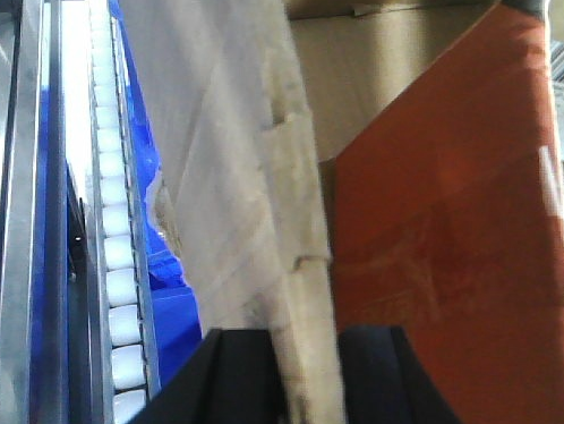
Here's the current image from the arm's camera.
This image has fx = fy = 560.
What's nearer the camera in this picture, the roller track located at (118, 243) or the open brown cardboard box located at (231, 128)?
open brown cardboard box
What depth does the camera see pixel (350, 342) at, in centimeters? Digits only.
9.4
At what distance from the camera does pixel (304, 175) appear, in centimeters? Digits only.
8.5
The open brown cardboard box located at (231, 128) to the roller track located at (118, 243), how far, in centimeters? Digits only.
38.6
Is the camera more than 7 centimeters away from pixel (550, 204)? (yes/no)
Yes.
